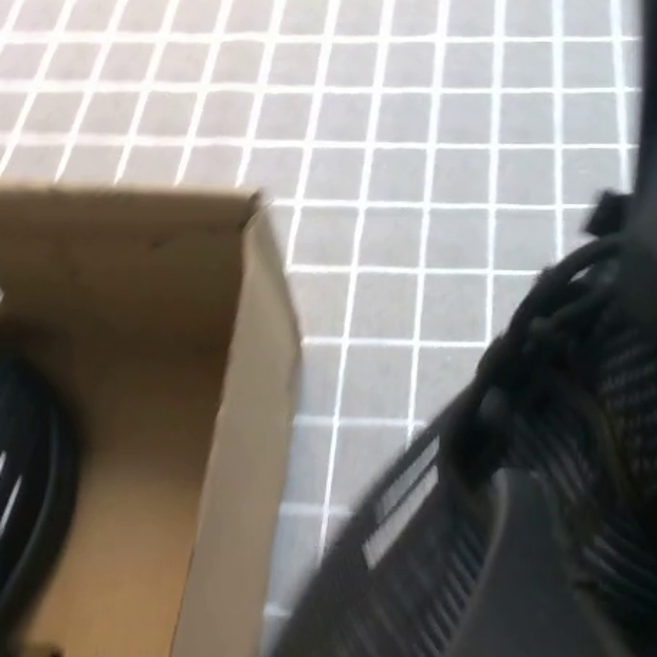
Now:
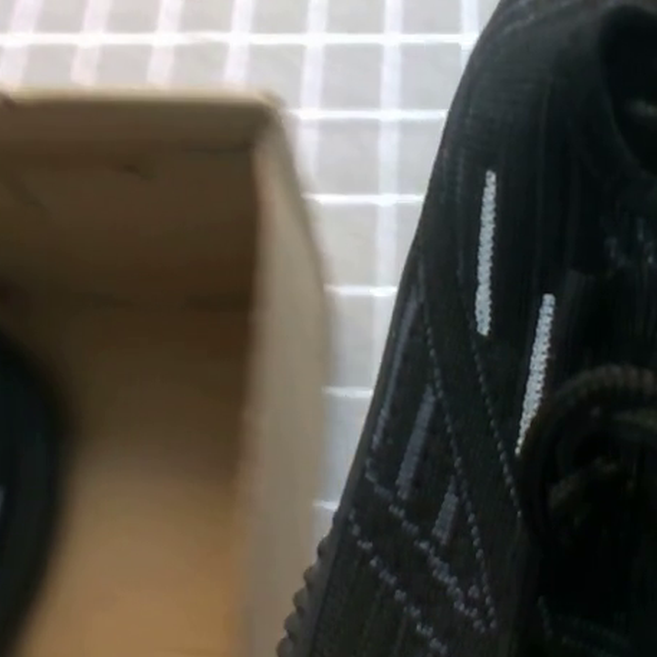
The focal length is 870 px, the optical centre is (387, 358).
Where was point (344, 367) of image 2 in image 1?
[307, 401]
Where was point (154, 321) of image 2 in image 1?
[160, 361]
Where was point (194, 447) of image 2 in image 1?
[186, 461]
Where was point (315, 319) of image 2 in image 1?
[285, 360]
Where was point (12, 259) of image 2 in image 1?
[52, 308]
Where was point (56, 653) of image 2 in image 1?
[67, 618]
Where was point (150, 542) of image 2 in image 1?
[146, 534]
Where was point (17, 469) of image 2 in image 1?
[47, 469]
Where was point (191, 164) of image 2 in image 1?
[195, 239]
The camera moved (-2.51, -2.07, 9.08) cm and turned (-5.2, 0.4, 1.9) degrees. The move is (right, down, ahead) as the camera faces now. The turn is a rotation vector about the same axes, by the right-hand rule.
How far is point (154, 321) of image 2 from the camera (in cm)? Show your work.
In image 1: (160, 361)
Lens distortion: small
Corrected for the turn = (160, 361) rotated by (5.2, -0.4, -1.9) degrees = (152, 289)
Disparity in y = 289 - 321 = -32 px
Pixels from centre = 289 - 358 = -69 px
Depth = (focal length * move down - pixels from centre * move ahead) / disparity = (870 * (-2.07) - (-69) * 9.08) / (-32) = (-1800.9 - (-626.52)) / (-32) = -1174.38 / (-32) = 36.7 cm
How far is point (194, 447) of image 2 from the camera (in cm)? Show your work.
In image 1: (186, 461)
Lens distortion: small
Corrected for the turn = (186, 461) rotated by (5.2, -0.4, -1.9) degrees = (183, 388)
Disparity in y = 388 - 447 = -59 px
Pixels from centre = 388 - 358 = 30 px
Depth = (focal length * move down - pixels from centre * move ahead) / disparity = (870 * (-2.07) - 30 * 9.08) / (-59) = (-1800.9 - 272.4) / (-59) = -2073.3 / (-59) = 35.1 cm
